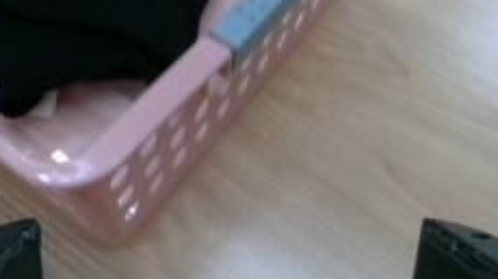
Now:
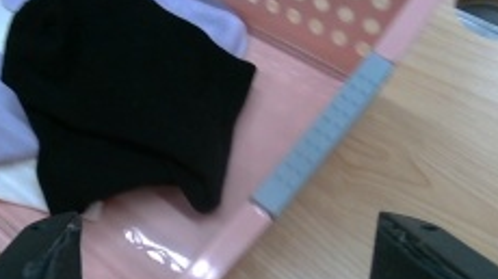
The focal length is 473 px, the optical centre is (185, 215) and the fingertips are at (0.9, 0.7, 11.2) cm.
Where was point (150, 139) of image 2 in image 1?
[106, 21]
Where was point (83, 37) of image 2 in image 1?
out of view
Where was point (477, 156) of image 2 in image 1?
[458, 45]
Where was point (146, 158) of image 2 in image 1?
[101, 43]
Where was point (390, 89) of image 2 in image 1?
out of view
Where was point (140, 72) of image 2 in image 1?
out of view
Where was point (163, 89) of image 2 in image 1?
out of view
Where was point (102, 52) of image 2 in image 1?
out of view
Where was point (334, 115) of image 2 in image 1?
out of view
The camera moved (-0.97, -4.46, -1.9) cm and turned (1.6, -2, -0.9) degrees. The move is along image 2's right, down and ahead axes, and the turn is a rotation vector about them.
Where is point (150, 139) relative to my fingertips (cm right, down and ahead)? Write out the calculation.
Match in image 1: (106, 21)
Lens distortion: small
Corrected for the turn = (106, 21) rotated by (-1.6, 2, 0.9) degrees = (127, 36)
Disparity in y = 36 - 139 = -103 px
Pixels from centre = 36 - 215 = -179 px
Depth = (focal length · move down - pixels from centre · move ahead) / disparity = (473 · (-4.46) - (-179) · (-1.9)) / (-103) = (-2109.58 - 340.1) / (-103) = -2449.68 / (-103) = 23.8 cm
Right of the camera = (x - centre x) · depth / focal length = (150 - 185) · 23.8 / 473 = -1.8 cm
Down from the camera = (y - centre y) · depth / focal length = (139 - 215) · 23.8 / 473 = -3.8 cm
Offset = (right, down, depth) - fingertips = (-1.8, -3.8, 23.8) - (0.9, 0.7, 11.2) = (-2.7, -4.5, 12.6) cm
Is that point where the fingertips would close? no
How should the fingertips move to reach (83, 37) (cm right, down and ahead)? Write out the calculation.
Match in image 1: out of view, so can't triangulate
Depth by eye ≈ 25.7 cm
Right of the camera = (x - centre x) · depth / focal length = (83 - 185) · 25.7 / 473 = -5.5 cm
Down from the camera = (y - centre y) · depth / focal length = (37 - 215) · 25.7 / 473 = -9.7 cm
Offset = (right, down, depth) - fingertips = (-5.5, -9.7, 25.7) - (0.9, 0.7, 11.2) = (-6.4, -10.4, 14.5) cm
Is that point where the fingertips would close? no
